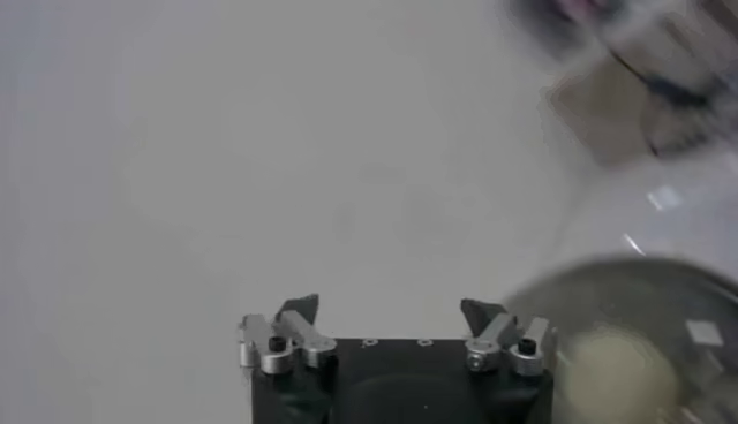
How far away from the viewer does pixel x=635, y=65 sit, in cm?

I'd estimate 76.8 cm.

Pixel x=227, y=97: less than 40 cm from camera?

no

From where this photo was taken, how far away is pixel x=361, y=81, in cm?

66.7 cm from the camera.

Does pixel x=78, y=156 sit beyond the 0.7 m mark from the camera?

no

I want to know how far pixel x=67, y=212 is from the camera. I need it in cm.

It's roughly 49.1 cm from the lens.

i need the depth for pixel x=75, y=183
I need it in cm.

Roughly 50.1 cm from the viewpoint.

